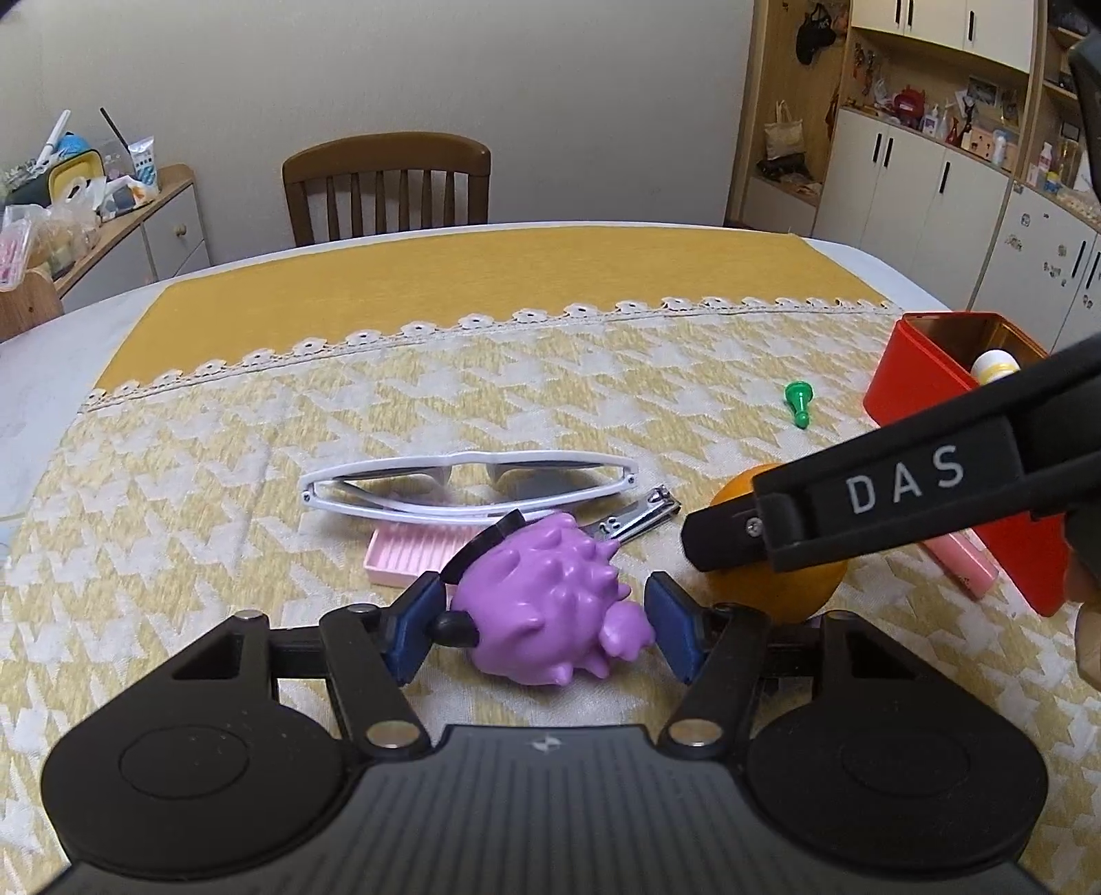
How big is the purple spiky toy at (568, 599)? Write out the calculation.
Physical size ~ 3.9 cm
Endpoints: (478, 637), (618, 579)
Size in the image = sqrt((618 - 478)**2 + (637 - 579)**2) = 152 px
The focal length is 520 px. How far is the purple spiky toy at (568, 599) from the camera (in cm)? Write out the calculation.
Distance = focal length * physical size / size in the image = 520 * 3.9 / 152 = 13.3 cm
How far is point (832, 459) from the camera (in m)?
0.07
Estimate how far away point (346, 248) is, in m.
0.41
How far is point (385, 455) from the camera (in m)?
0.23
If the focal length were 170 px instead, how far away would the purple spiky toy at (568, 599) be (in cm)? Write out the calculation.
Distance = focal length * physical size / size in the image = 170 * 3.9 / 152 = 4.4 cm
